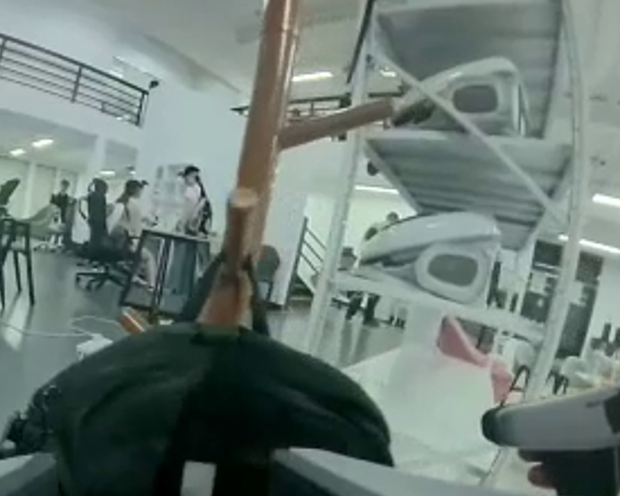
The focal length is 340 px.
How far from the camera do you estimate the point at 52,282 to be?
2582 millimetres

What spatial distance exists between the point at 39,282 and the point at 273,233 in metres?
2.974

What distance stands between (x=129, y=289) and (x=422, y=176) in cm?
244.7

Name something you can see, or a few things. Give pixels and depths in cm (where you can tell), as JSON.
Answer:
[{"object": "backpack", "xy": [201, 400]}, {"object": "coat rack", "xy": [282, 59], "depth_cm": 28.0}]

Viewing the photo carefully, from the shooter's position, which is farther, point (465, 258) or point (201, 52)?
point (201, 52)

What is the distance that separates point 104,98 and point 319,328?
6291 millimetres

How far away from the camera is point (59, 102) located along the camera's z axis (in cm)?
444.4

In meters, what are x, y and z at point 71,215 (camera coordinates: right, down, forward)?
(-3.585, -0.617, 4.358)

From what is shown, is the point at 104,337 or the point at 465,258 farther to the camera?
the point at 104,337

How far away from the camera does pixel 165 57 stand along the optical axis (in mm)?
6277

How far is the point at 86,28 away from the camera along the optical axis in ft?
15.064

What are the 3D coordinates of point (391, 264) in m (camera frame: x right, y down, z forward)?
(0.231, 0.046, 1.028)

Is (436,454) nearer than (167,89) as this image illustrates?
Yes

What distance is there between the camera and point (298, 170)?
196.80 inches

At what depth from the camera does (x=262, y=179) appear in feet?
0.898

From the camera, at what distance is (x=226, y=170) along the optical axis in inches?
197.25

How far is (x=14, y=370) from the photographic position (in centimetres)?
105.8

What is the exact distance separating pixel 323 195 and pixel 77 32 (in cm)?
494.1
